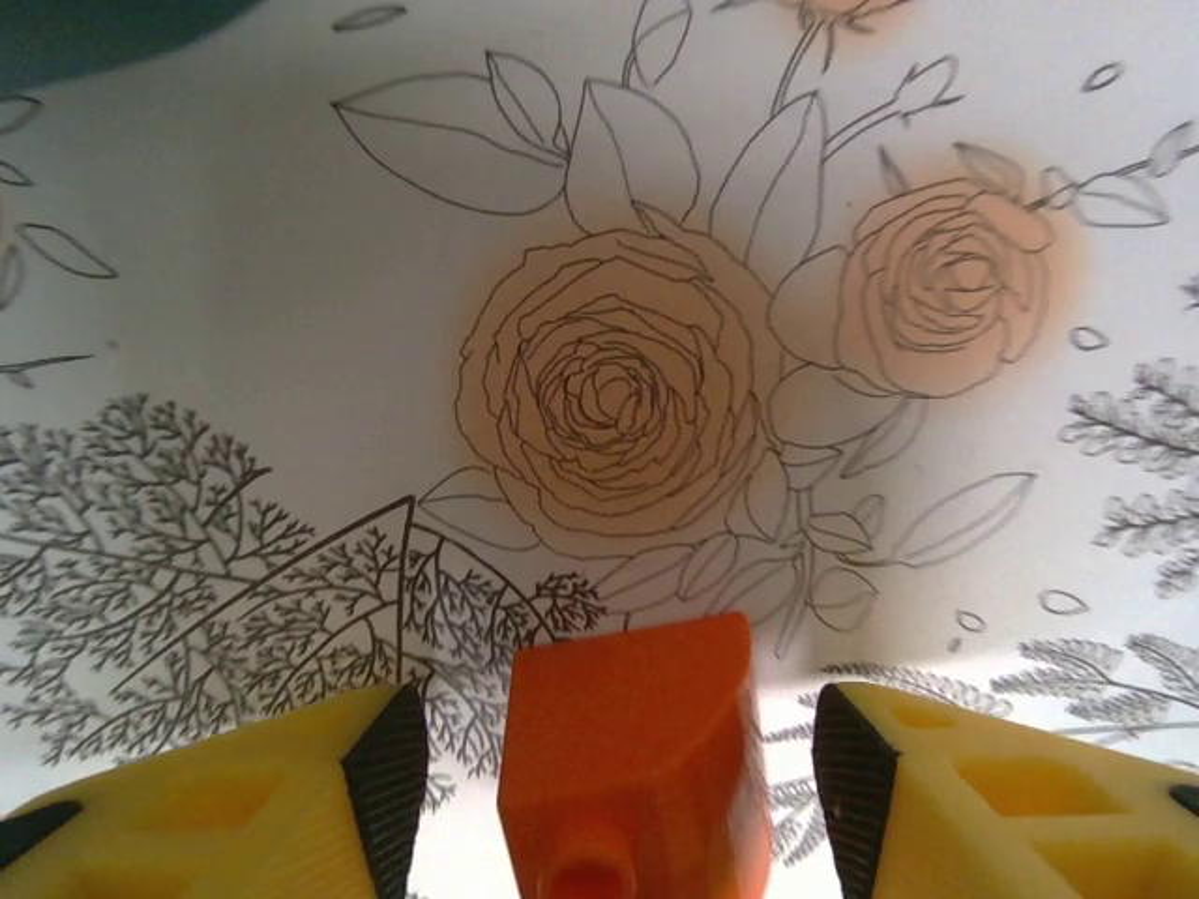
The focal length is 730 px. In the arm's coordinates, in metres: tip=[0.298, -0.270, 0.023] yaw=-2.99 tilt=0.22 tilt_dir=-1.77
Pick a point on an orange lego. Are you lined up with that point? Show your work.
Orange lego: at (628, 750)
Spot straight below the gripper: (619, 717)
Error right in the image: about -0.001 m
Error up in the image: about 0.008 m, after correcting for the viewing angle (in raw pixels, the point is below the landing spot)
Image right, in the arm's axes = (cos(yaw), sin(yaw)) = (cos(-2.99), sin(-2.99)) = (-0.989, -0.151)
Image up, in the arm's axes = (-sin(yaw), cos(yaw)) = (0.151, -0.989)
Move = error right * image right + error up * image up = -0.001 * (-0.989, -0.151) + 0.008 * (0.151, -0.989) = (0.002, -0.008) m
New position = tip + move = (0.298, -0.270) + (0.002, -0.008) = (0.300, -0.278) m
Distance to move = sqrt(0.002^2 + (-0.008)^2) = 0.008 m
Lined up (within 0.02 m)? 0.008 < 0.02, so yes
